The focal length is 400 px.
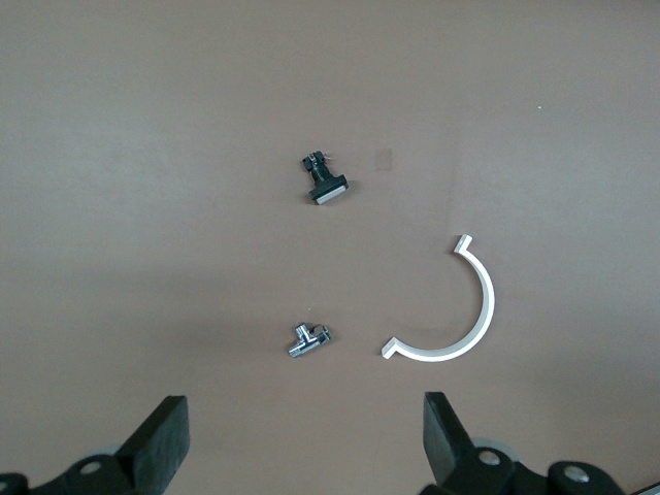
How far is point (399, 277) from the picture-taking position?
539 mm

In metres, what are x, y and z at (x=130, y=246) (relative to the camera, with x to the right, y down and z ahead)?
(-0.280, -0.007, 0.549)

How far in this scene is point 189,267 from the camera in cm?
54.8

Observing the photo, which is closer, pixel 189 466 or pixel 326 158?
pixel 326 158

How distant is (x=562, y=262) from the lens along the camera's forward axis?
1.738 ft

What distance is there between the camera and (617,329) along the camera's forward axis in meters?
0.533

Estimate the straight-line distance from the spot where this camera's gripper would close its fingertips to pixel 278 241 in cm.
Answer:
39.0

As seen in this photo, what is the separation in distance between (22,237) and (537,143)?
0.715 metres

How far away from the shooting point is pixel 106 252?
0.551 m

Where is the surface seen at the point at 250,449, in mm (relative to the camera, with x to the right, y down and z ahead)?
(-118, 279, 562)

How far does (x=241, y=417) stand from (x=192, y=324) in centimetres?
14.8

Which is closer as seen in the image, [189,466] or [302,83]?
[302,83]

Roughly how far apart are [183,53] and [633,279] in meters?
0.673

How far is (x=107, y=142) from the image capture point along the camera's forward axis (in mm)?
541

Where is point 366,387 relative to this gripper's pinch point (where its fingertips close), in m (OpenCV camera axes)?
(0.056, 0.124, 0.386)

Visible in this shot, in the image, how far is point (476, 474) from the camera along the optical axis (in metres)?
0.098

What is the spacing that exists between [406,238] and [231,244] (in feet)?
0.778

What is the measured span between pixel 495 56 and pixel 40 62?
0.607 meters

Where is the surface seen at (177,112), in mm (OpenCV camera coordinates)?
(-209, -187, 535)

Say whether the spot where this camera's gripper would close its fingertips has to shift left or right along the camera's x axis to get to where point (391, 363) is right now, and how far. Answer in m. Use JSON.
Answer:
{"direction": "right", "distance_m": 0.090}

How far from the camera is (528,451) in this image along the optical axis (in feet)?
1.799

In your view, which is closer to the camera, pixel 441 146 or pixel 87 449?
pixel 441 146

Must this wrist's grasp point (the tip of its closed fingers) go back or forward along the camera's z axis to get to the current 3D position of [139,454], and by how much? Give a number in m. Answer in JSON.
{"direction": "back", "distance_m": 0.051}

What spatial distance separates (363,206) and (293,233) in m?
0.101

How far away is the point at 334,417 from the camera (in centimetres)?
55.5
